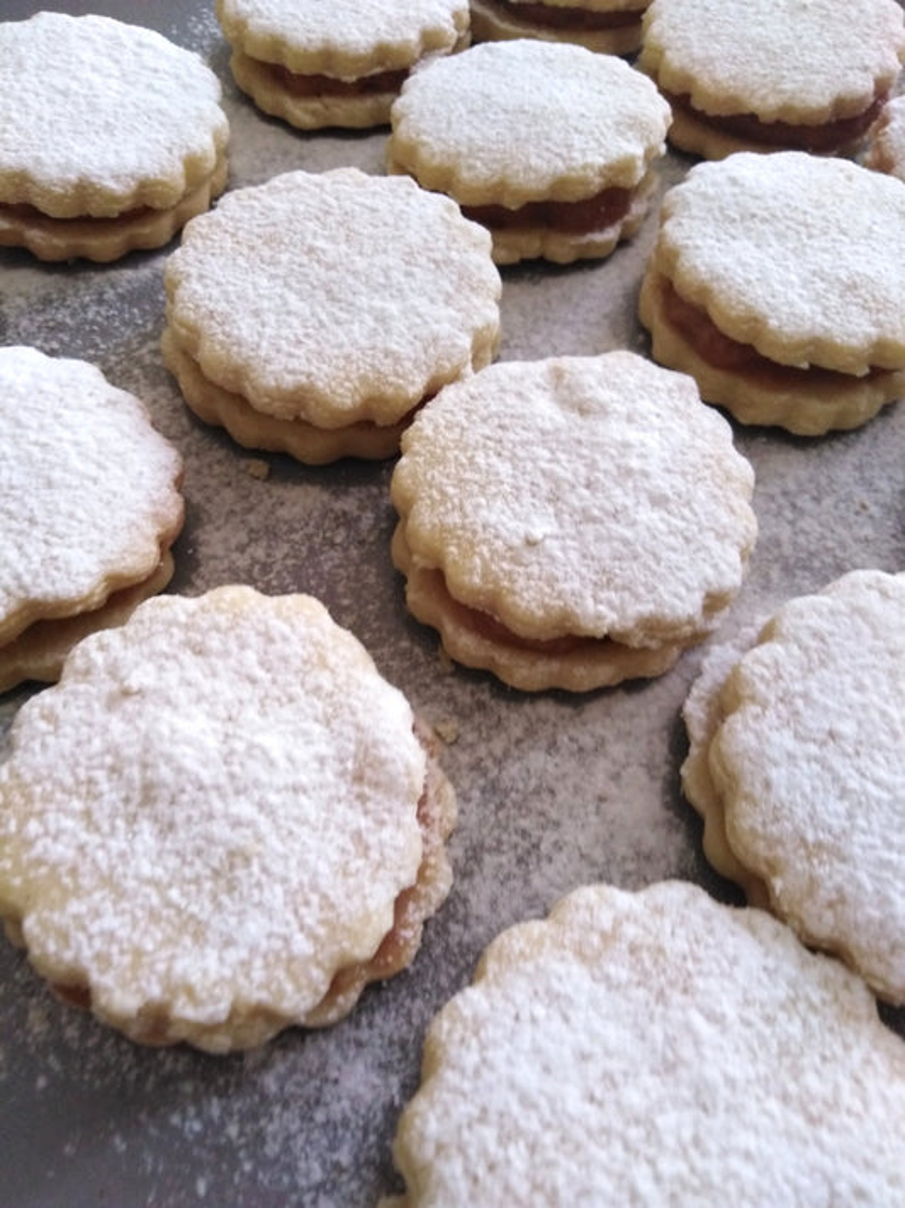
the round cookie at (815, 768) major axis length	5.3 centimetres.
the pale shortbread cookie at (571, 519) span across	5.1 centimetres.
